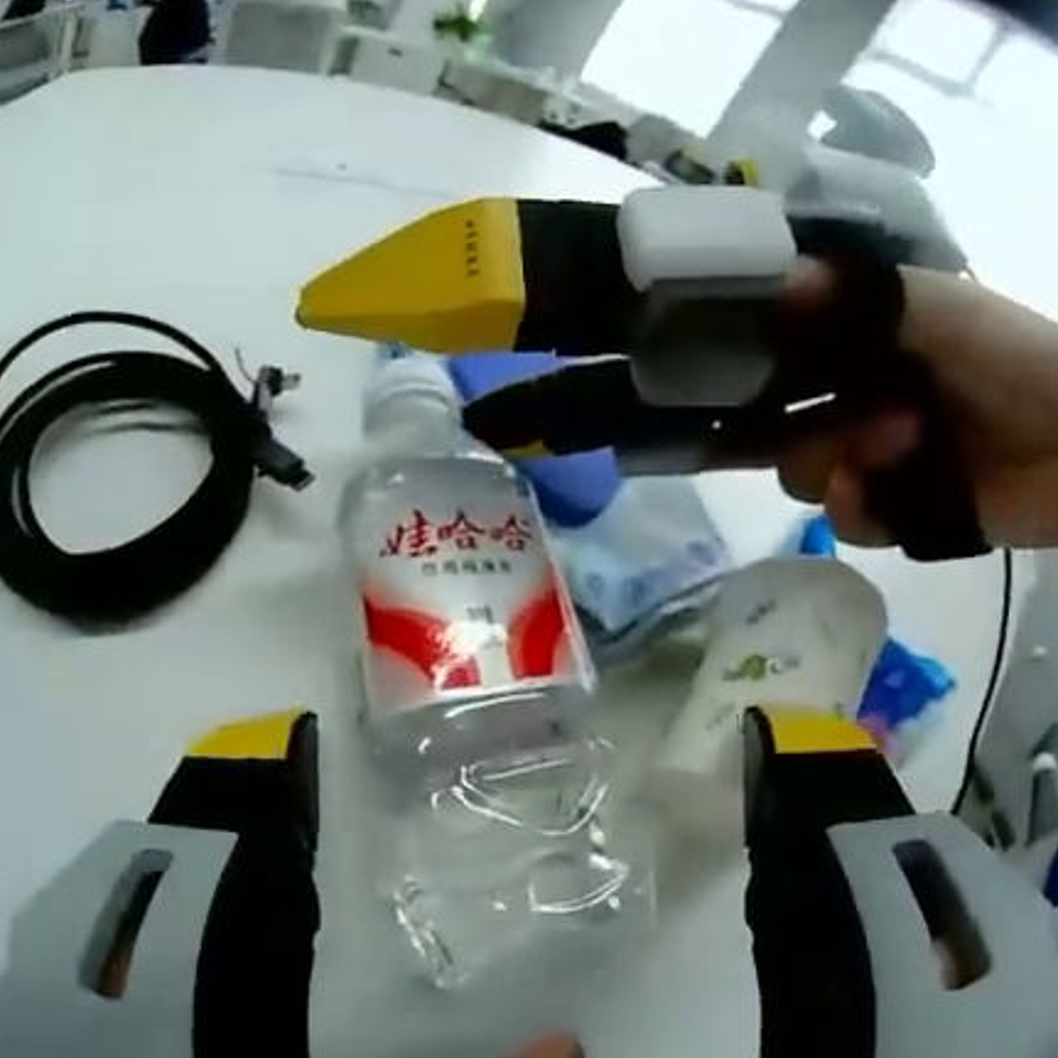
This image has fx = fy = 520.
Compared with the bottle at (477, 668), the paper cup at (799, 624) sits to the right in the photo.
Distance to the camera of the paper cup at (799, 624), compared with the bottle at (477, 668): farther.
